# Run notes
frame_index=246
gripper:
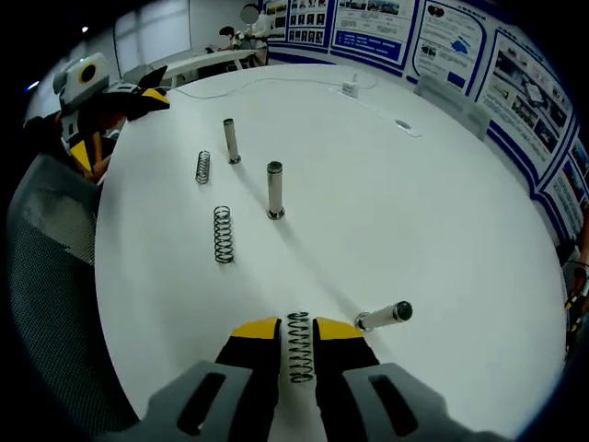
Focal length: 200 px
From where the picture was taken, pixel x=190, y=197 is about 18.6 centimeters away.
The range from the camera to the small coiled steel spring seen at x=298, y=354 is 11.6 centimeters.
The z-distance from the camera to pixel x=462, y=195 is 23.6 centimeters.
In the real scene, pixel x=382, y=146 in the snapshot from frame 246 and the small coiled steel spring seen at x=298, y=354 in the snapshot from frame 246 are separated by 30.2 centimeters, point to point.
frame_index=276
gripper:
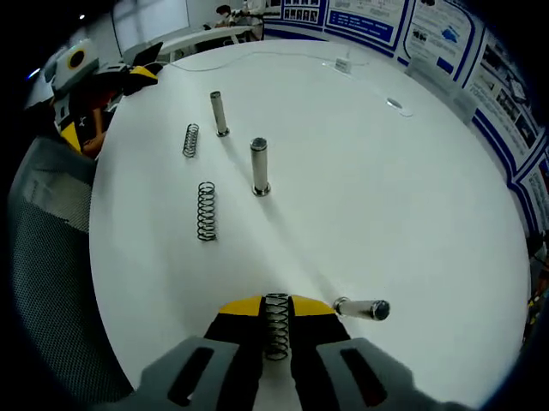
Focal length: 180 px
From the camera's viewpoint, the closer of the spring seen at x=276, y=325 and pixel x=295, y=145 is the spring seen at x=276, y=325.
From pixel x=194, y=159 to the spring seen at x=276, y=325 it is 18.3 centimeters.
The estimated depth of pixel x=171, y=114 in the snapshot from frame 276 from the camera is 22.9 centimeters.
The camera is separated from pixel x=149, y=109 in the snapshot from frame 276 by 24.6 centimeters.
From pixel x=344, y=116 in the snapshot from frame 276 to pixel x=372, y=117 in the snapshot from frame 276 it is 6.1 centimeters.
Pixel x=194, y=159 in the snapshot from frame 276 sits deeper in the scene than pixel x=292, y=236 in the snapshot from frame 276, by 3.5 centimeters.
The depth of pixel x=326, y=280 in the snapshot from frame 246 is 15.0 centimeters.
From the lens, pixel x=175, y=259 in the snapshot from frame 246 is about 14.7 centimeters away.
